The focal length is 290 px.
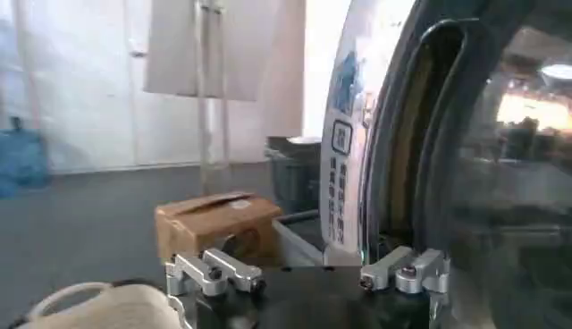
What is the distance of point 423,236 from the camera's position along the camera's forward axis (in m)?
0.209

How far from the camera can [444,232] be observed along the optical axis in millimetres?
210

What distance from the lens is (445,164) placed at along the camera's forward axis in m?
0.202

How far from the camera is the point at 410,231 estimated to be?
208mm

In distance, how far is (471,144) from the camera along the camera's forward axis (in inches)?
7.97
